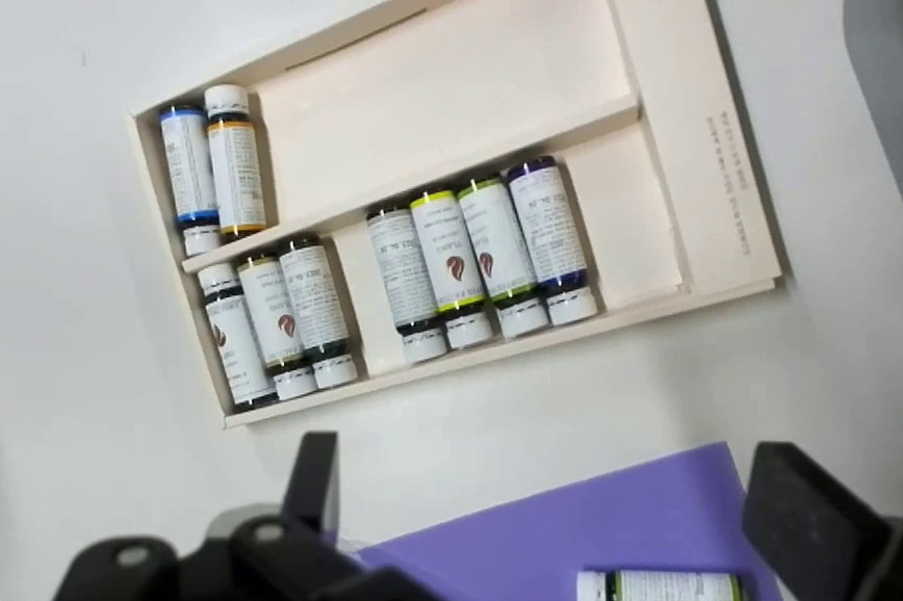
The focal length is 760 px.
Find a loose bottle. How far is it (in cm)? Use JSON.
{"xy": [677, 597], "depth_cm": 36.9}
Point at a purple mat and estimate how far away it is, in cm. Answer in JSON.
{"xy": [630, 499], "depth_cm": 39.2}
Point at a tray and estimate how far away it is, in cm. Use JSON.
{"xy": [452, 79], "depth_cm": 39.2}
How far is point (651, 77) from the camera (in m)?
0.339
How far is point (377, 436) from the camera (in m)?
0.426
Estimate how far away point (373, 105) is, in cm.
40.4
